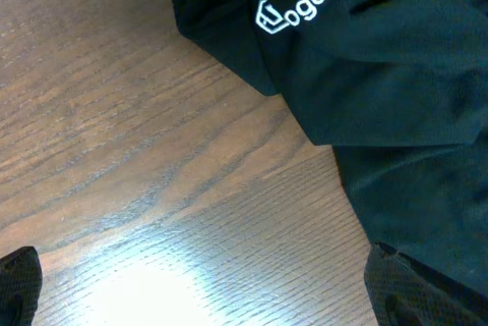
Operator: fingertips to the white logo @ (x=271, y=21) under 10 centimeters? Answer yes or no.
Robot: no
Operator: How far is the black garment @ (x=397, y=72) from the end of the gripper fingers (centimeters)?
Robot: 18.7
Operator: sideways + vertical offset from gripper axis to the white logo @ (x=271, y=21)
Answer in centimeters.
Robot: right 4.3 / up 6.0
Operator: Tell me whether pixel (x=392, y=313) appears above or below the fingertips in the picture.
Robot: below
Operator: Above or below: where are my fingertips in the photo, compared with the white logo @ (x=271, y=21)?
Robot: below
